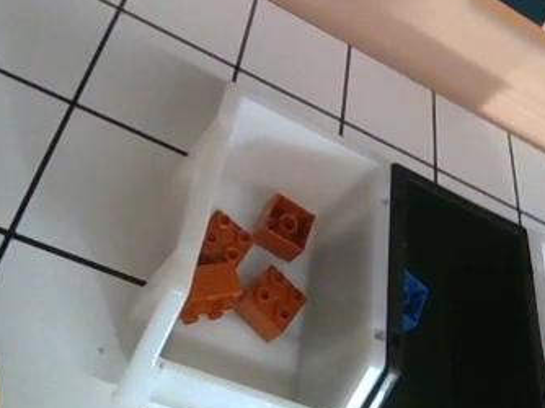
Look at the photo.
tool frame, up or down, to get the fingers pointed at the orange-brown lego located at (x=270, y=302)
To aim directly at the orange-brown lego located at (x=270, y=302), the end effector must shift, in its own frame, down.
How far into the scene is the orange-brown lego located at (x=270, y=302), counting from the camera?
It's roughly 38.8 cm from the lens.
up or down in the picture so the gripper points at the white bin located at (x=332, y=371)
Camera frame says down.
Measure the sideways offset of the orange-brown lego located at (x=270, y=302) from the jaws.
Close to 2.2 cm to the left.
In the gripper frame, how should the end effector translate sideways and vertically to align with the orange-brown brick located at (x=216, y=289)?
The gripper should go 5.0 cm to the left and 16.4 cm down.
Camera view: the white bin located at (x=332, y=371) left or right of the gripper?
Right for the white bin located at (x=332, y=371).
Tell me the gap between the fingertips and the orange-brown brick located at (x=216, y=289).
The gap is 27.3 cm.
